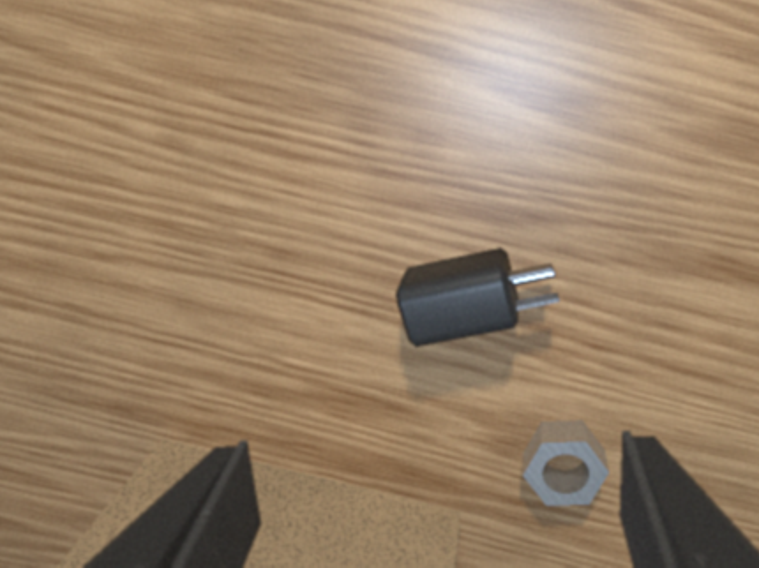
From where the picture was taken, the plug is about 10.7 inches away.
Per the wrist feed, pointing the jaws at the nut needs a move down.
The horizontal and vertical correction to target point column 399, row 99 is 0.9 inches left and 1.5 inches up.
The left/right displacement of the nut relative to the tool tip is 1.9 inches right.
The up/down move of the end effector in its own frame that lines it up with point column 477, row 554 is 7.1 inches down.
